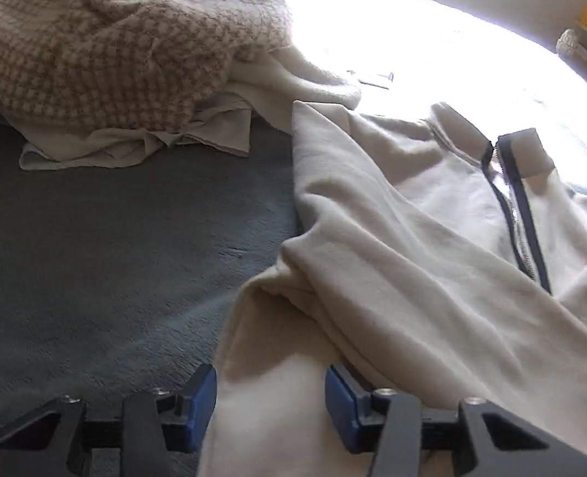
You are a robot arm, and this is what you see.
- I'd like the distance from the camera to the spot at (472, 78). (in centimetres)
- about 64.9 cm
- The spot at (227, 462) is how far from the camera, in centimetres?
- about 17.3 cm
- If I'm looking through this camera, how far away is the spot at (132, 473), in centimetres?
- about 5.8 cm
- Can you measure the spot at (132, 473) to the spot at (49, 85), in centimetres?
- about 33.7 cm
- Distance of the spot at (476, 259) from the lens, in centimetres?
- about 28.5 cm
- The spot at (60, 80) is how far from the camera, in centimetres?
- about 28.0 cm
- What's the straight distance from the spot at (476, 259) over to the spot at (42, 341), in centimetres?
- about 30.6 cm
- The spot at (49, 85) is further than the spot at (42, 341) by how much, in centimetres?
- about 7.0 cm
